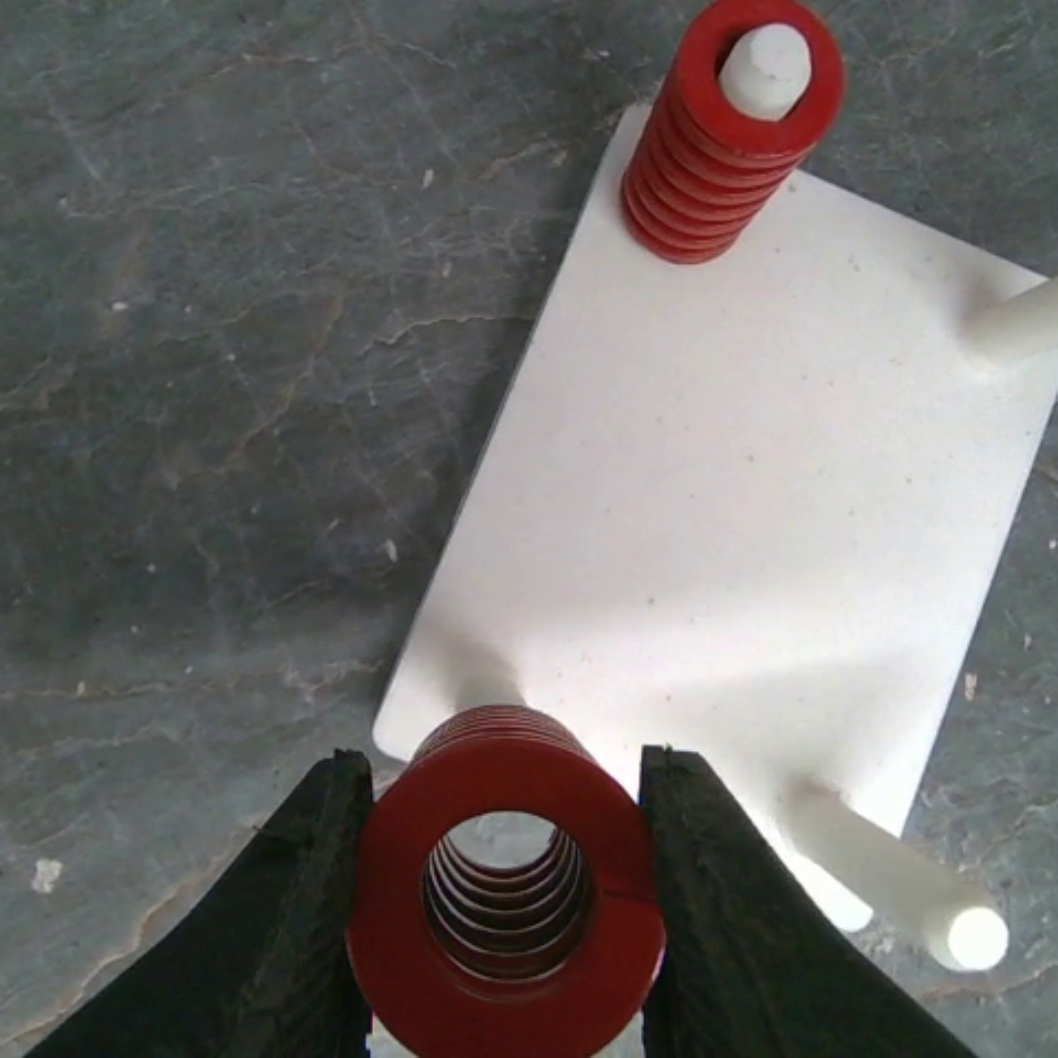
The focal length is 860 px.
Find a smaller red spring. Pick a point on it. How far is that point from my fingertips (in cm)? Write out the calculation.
Where the fingertips would meet: pixel (524, 840), depth ≈ 9.5 cm
Smaller red spring: pixel (708, 166), depth ≈ 15.8 cm
Forward = object depth − fingertip depth = 15.8 − 9.5 = 6.3 cm
Right of the fingertips ≈ 3.4 cm
Down from the fingertips ≈ -10.2 cm
Total distance = √(forward² + right² + down²) = √(6.3² + 3.4² + (-10.2)²) = 12.5 cm
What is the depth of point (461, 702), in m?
0.191
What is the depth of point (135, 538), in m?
0.203
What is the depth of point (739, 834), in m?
0.074
